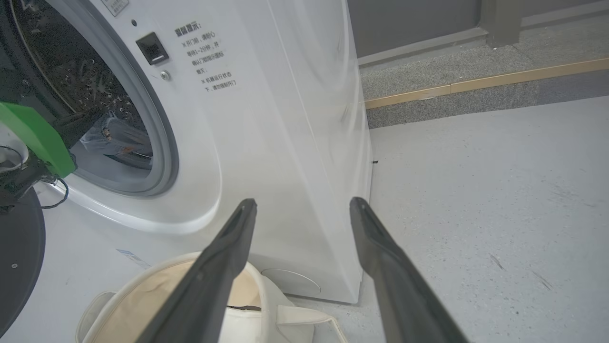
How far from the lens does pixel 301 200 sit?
25.1 cm

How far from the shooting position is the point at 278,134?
0.201m

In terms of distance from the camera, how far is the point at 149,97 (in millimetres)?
235

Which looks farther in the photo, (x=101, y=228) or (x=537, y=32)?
(x=537, y=32)

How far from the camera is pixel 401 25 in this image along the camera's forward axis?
89.8 centimetres

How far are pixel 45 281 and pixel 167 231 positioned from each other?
35.47 inches

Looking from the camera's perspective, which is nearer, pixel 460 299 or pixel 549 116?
pixel 460 299

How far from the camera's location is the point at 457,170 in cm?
61.3

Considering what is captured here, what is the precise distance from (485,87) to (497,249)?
508mm

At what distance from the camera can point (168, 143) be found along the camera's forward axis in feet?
0.894

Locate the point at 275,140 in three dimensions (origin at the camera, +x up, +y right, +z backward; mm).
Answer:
(26, -24, -205)

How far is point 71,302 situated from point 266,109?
978mm

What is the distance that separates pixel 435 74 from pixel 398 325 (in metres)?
0.916

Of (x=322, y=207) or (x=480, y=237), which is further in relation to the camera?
(x=480, y=237)

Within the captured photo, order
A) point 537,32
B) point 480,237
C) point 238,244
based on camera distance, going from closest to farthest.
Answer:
1. point 238,244
2. point 480,237
3. point 537,32

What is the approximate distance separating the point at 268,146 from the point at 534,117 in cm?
87.2

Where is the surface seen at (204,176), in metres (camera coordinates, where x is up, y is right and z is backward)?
(-0.009, -0.125, -0.299)

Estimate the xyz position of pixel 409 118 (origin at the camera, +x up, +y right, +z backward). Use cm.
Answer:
(17.6, 36.6, -80.3)

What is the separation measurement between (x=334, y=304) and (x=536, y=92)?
33.52 inches

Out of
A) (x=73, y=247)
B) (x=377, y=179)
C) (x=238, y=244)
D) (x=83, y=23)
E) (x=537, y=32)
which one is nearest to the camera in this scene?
(x=238, y=244)

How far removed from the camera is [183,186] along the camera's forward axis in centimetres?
33.4

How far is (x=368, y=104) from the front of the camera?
2.596 ft

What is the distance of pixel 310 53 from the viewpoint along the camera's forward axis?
0.261m
